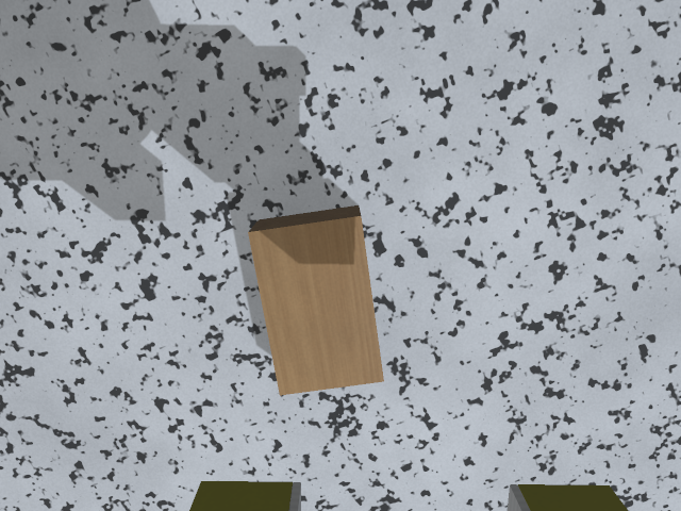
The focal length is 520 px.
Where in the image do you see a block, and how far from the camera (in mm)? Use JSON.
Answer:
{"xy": [317, 299], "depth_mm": 144}

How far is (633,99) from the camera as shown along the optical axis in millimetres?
149

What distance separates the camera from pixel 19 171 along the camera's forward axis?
154mm

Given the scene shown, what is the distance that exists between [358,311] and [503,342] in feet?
0.178

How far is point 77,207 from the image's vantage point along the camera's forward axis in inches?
6.18

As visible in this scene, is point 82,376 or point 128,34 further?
point 82,376

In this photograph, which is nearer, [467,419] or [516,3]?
[516,3]

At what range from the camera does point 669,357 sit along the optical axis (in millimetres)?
169

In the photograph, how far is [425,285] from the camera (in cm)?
16.3

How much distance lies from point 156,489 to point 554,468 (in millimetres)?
138

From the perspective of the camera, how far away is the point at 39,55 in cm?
14.6

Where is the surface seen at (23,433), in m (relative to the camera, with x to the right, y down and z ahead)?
(-0.107, 0.060, 0.176)

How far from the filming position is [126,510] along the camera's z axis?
7.22 inches

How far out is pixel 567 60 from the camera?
0.147 meters

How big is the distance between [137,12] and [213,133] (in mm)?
38

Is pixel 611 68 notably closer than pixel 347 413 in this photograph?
Yes

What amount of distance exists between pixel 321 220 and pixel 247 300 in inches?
1.64

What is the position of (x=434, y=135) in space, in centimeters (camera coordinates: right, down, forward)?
(2.7, -3.5, 15.2)
